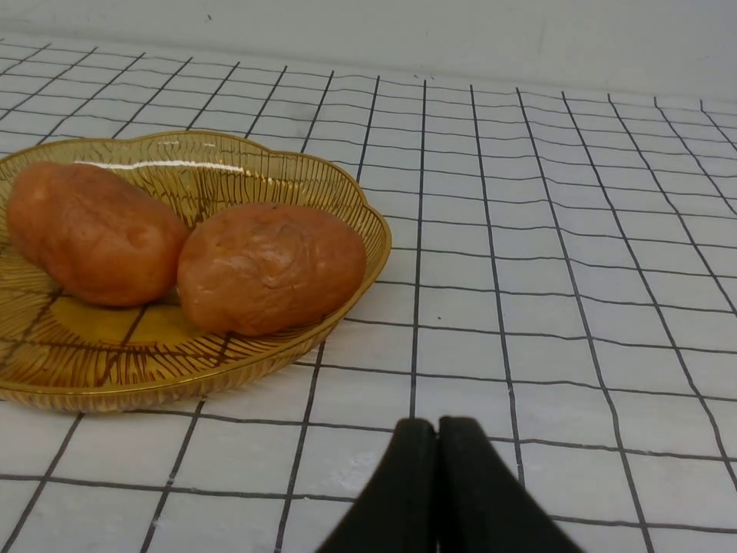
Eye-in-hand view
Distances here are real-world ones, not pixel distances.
Straight-line distance, the spot at pixel (283, 470) to the spot at pixel (727, 288): 28.0 centimetres.
Out of the spot at pixel (191, 311) and the spot at pixel (42, 150), the one further from the camera is the spot at pixel (42, 150).
Measured from the camera, the farther of the spot at pixel (727, 288) and the spot at pixel (128, 514) is the spot at pixel (727, 288).
